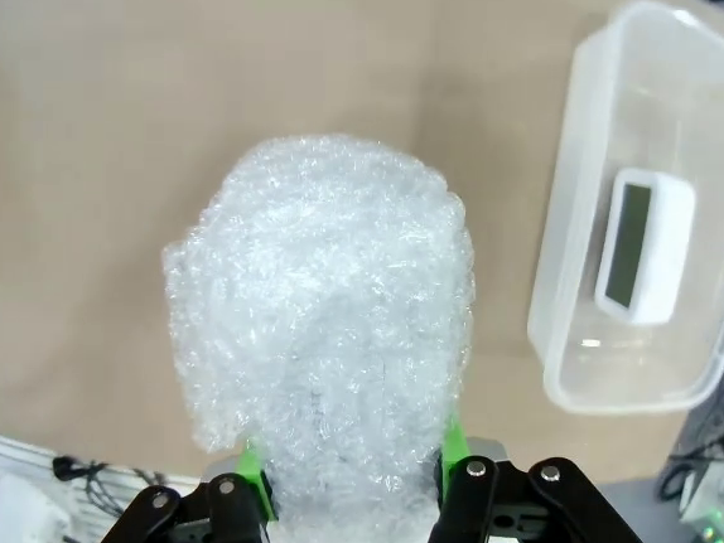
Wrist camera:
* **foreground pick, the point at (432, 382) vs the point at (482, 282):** the point at (432, 382)
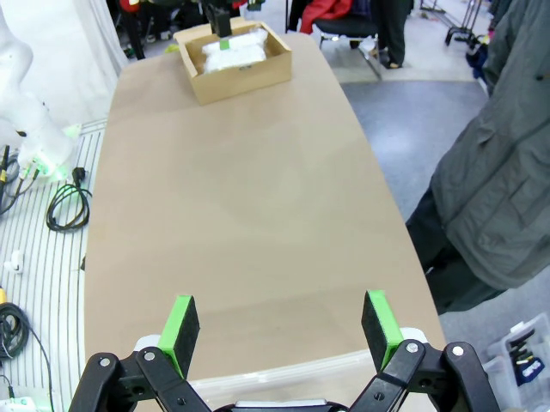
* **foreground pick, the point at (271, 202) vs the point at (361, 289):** the point at (361, 289)
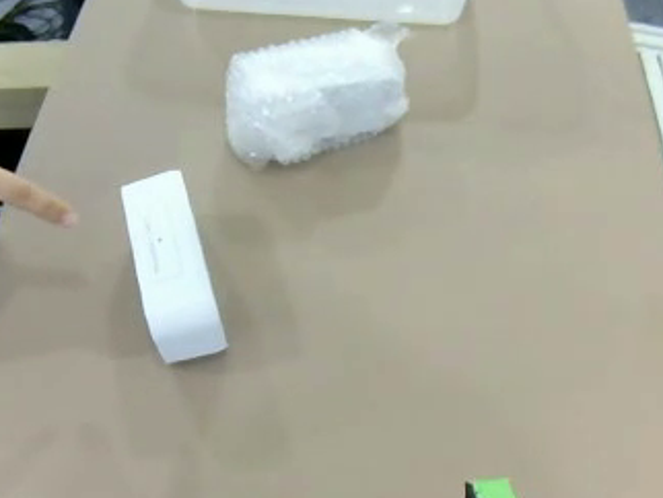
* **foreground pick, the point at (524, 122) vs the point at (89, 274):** the point at (89, 274)
